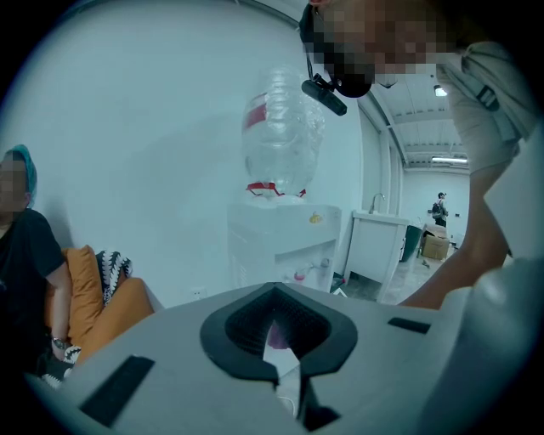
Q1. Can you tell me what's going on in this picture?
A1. A wide-angle view past a dark gripper shows a white room with a water dispenser topped by a large clear bottle, one person sitting by orange cushions on the left, another leaning in at the upper right, and someone standing far in the background.

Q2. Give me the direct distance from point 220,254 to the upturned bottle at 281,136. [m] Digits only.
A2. 0.535

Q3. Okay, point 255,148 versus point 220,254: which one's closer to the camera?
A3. point 255,148

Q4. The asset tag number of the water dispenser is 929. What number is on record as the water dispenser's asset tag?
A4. 929

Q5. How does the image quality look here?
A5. It's a slightly soft fisheye image with a cool, bluish-green tint, dark corners and pixelated faces.

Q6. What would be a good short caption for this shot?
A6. Gripper's view of a room with a water dispenser

